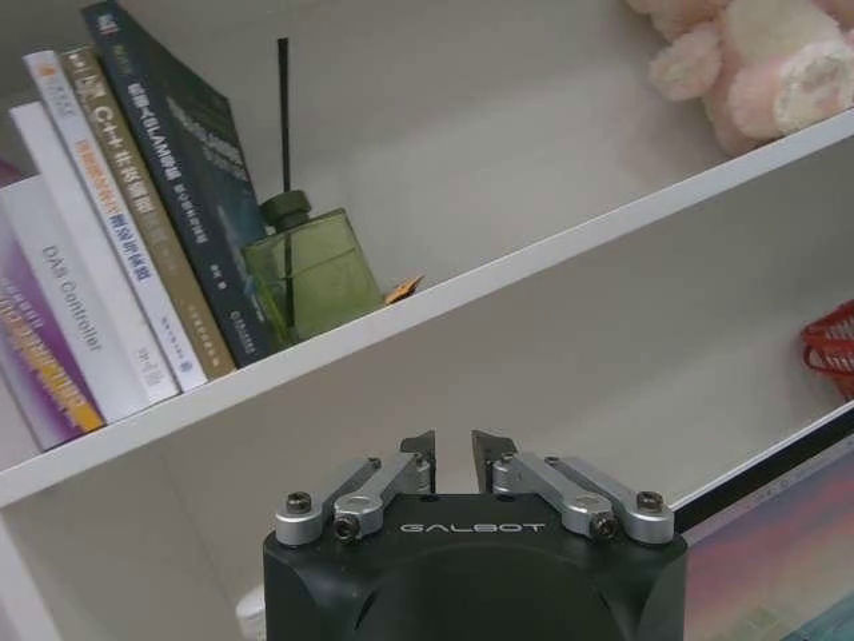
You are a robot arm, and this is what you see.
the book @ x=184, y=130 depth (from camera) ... 14.9 inches
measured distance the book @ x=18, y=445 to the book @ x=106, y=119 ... 8.4 inches
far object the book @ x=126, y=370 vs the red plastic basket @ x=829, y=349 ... the red plastic basket
